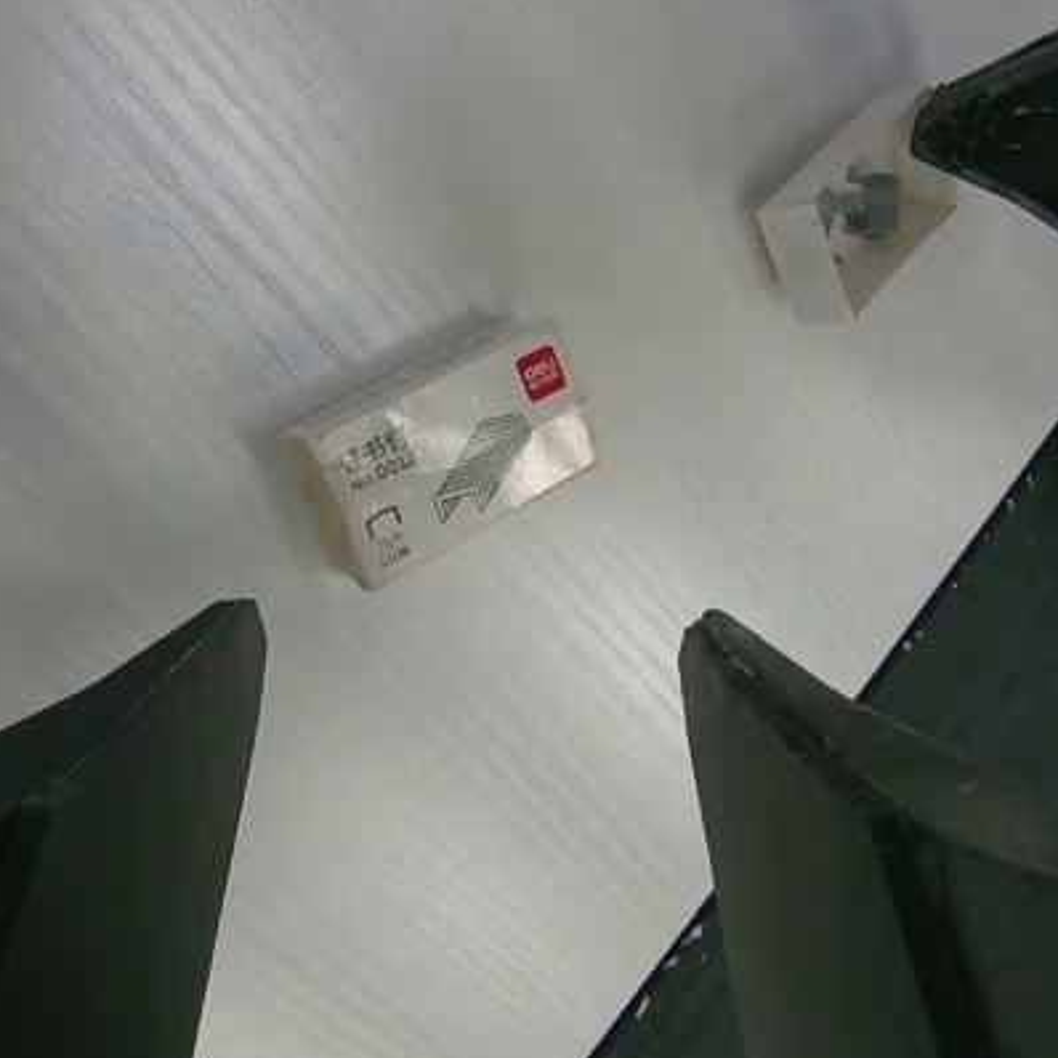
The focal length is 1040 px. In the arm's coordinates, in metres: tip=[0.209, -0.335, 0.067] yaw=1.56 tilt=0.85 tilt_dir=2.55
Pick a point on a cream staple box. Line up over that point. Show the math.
Cream staple box: at (442, 447)
Going straight down, the gripper lands at: (355, 580)
Gap right in the picture ~ 0.016 m
Gap up in the picture ~ 0.022 m
Picture right, in the arm's axes = (cos(yaw), sin(yaw)) = (cos(1.56), sin(1.56)) = (0.011, 1.000)
Picture up, in the arm's axes = (-sin(yaw), cos(yaw)) = (-1.000, 0.011)
Move = gap right * picture right + gap up * picture up = 0.016 * (0.011, 1.000) + 0.022 * (-1.000, 0.011) = (-0.022, 0.016) m
Goal = tip + move = (0.209, -0.335) + (-0.022, 0.016) = (0.187, -0.319) m
Length of the move = sqrt((-0.022)**2 + 0.016**2) = 0.027 m
Lined up before the move (within 0.02 m)? 0.027 >= 0.02, so no
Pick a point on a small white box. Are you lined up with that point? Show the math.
Small white box: at (833, 275)
Going straight down, the gripper lands at: (355, 580)
Gap right in the picture ~ 0.117 m
Gap up in the picture ~ 0.053 m
Picture right, in the arm's axes = (cos(yaw), sin(yaw)) = (cos(1.56), sin(1.56)) = (0.011, 1.000)
Picture up, in the arm's axes = (-sin(yaw), cos(yaw)) = (-1.000, 0.011)
Move = gap right * picture right + gap up * picture up = 0.117 * (0.011, 1.000) + 0.053 * (-1.000, 0.011) = (-0.052, 0.118) m
Goal = tip + move = (0.209, -0.335) + (-0.052, 0.118) = (0.157, -0.217) m
Length of the move = sqrt((-0.052)**2 + 0.118**2) = 0.129 m
Lined up (within 0.02 m)? 0.129 >= 0.02, so no
